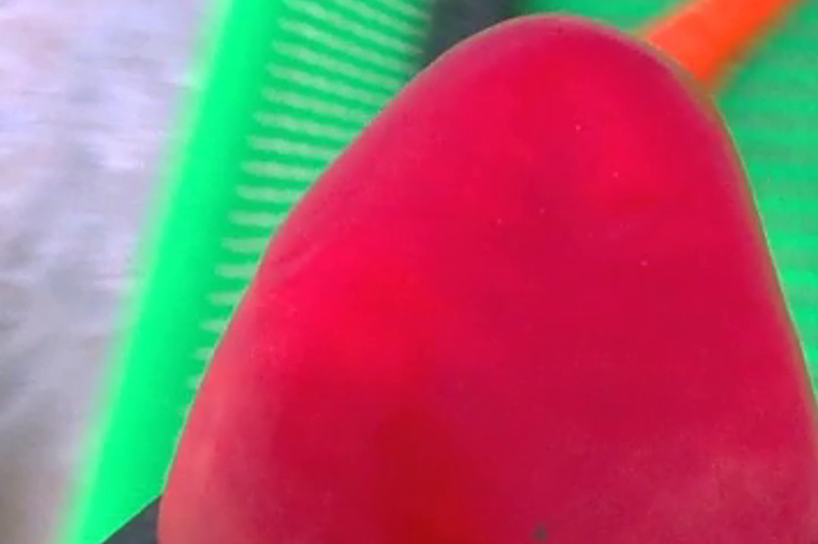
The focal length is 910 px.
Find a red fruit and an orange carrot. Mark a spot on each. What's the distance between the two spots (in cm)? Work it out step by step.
Red fruit: pixel (501, 487), depth: about 6.1 cm
Orange carrot: pixel (720, 21), depth: about 28.9 cm
Gap in the image plane: about 10.4 cm
Depth gap = 28.9 - 6.1 = 22.8 cm
Straight-line distance = sqrt(gap in the image plane^2 + depth gap^2) = sqrt(10.4^2 + 22.8^2) = 25.1 cm
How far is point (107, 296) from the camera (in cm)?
33.6
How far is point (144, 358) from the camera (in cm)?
21.6
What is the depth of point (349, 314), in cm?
6.6
